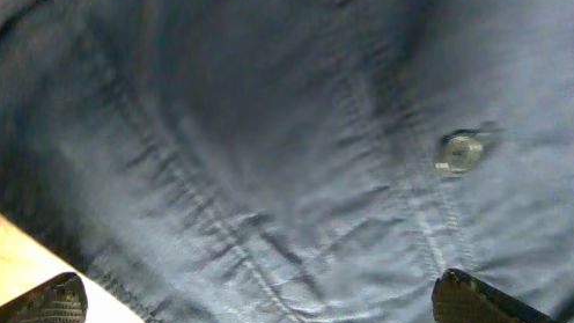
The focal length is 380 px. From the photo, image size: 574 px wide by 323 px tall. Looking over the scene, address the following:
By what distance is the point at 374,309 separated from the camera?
0.577ft

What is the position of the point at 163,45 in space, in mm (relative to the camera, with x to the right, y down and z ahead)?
(-36, -34, 106)

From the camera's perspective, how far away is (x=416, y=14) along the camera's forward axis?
124 mm

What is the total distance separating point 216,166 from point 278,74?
1.44 inches

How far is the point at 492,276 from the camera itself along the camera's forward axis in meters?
0.179

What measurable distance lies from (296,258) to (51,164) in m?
0.094

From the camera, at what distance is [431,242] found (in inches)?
6.60

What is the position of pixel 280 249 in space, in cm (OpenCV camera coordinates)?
(-0.3, 3.4, 14.7)

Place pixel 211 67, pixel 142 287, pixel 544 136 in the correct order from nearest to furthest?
1. pixel 211 67
2. pixel 142 287
3. pixel 544 136

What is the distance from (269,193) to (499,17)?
10.1cm

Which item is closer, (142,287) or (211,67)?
(211,67)

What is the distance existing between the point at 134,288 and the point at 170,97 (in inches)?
2.92

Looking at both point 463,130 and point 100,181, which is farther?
point 463,130

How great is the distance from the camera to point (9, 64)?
0.097 metres

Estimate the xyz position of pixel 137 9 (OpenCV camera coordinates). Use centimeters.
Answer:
(-4.2, -4.2, 10.1)

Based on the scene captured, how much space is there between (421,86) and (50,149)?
0.124 m

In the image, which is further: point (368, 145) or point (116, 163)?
point (368, 145)

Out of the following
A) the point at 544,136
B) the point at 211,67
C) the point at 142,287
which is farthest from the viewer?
the point at 544,136

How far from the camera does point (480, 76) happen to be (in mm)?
141

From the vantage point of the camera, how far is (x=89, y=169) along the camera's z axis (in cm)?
11.4

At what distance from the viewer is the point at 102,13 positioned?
0.326 ft

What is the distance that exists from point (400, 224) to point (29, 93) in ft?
0.463

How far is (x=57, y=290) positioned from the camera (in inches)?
3.16
